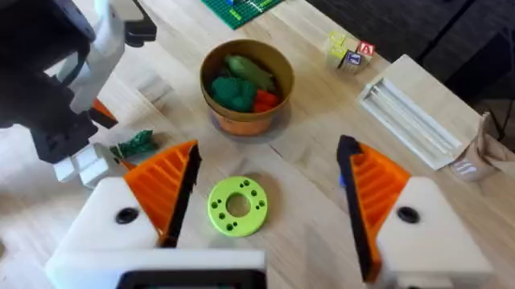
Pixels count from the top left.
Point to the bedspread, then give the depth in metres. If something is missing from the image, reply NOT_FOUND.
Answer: NOT_FOUND
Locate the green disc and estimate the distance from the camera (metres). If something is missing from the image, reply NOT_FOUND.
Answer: <237, 205>, 0.457 m
